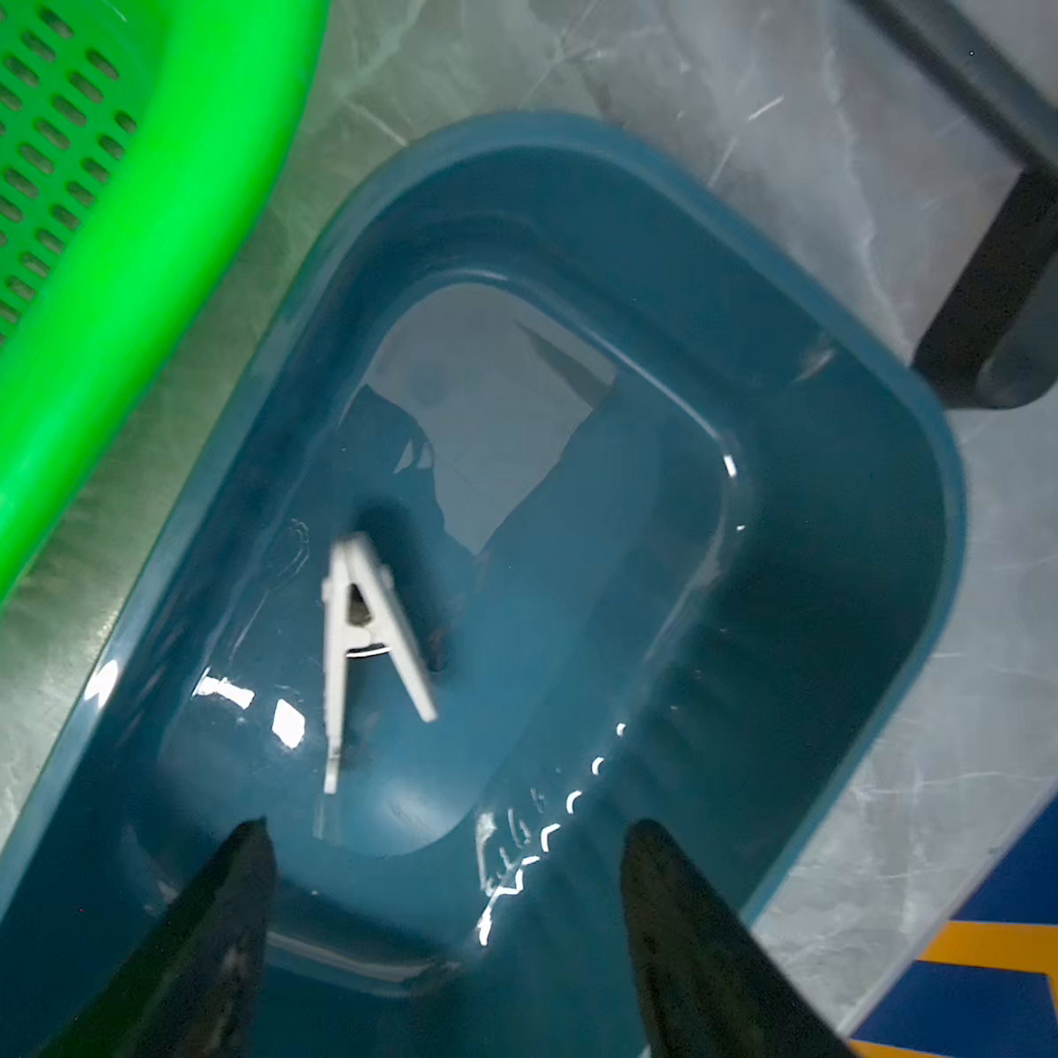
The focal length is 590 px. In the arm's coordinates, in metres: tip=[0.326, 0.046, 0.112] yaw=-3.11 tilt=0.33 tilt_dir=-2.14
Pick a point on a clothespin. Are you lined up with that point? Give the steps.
Clothespin: pixel (361, 642)
Spot straight below the gripper: (400, 641)
Offset right in the image: about -0.011 m
Offset up in the image: about -0.001 m
Image right, in the arm's axes = (cos(yaw), sin(yaw)) = (cos(-3.11), sin(-3.11)) = (-1.000, -0.032)
Image up, in the arm's axes = (-sin(yaw), cos(yaw)) = (0.032, -1.000)
Move = offset right * image right + offset up * image up = -0.011 * (-1.000, -0.032) + (-0.001) * (0.032, -1.000) = (0.011, 0.001) m
New position = tip + move = (0.326, 0.046) + (0.011, 0.001) = (0.337, 0.047) m
Length of the move = sqrt(0.011^2 + 0.001^2) = 0.011 m
Lined up (within 0.02 m)? 0.011 < 0.02, so yes
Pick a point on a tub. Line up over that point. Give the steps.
Tub: pixel (884, 512)
Spot straight below the gripper: (400, 641)
Offset right in the image: about 0.119 m
Offset up in the image: about 0.040 m
Image right, in the arm's axes = (cos(yaw), sin(yaw)) = (cos(-3.11), sin(-3.11)) = (-1.000, -0.032)
Image up, in the arm's axes = (-sin(yaw), cos(yaw)) = (0.032, -1.000)
Move = offset right * image right + offset up * image up = 0.119 * (-1.000, -0.032) + 0.040 * (0.032, -1.000) = (-0.118, -0.044) m
New position = tip + move = (0.326, 0.046) + (-0.118, -0.044) = (0.208, 0.002) m
Length of the move = sqrt((-0.118)^2 + (-0.044)^2) = 0.126 m
Lined up before the move (within 0.02 m)? 0.126 >= 0.02, so no
